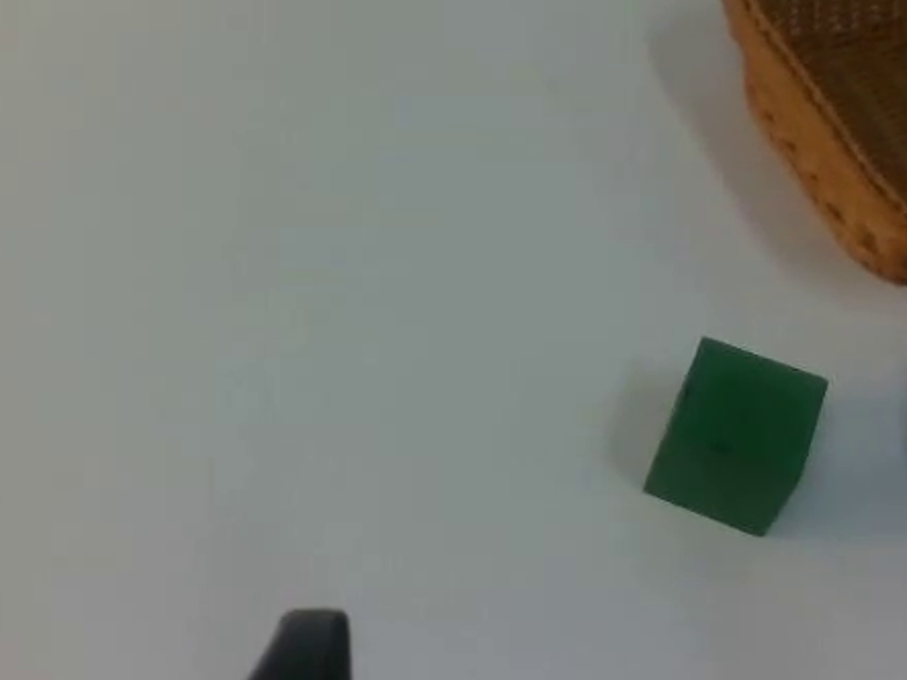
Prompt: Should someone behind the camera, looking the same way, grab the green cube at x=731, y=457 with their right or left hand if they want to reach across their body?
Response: Left

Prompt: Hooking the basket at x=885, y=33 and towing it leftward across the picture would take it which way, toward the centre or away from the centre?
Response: Toward the centre

